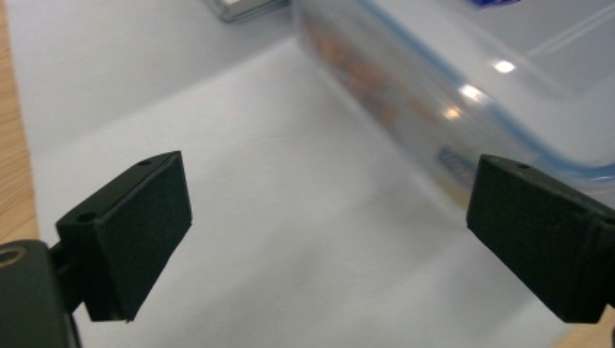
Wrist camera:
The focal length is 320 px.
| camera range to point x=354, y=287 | 13.5 centimeters |
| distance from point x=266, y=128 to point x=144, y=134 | 6.9 centimeters |
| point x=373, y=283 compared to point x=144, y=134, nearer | point x=373, y=283 |
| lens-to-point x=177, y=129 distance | 17.8 centimeters |
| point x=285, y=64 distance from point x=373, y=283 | 14.0 centimeters |
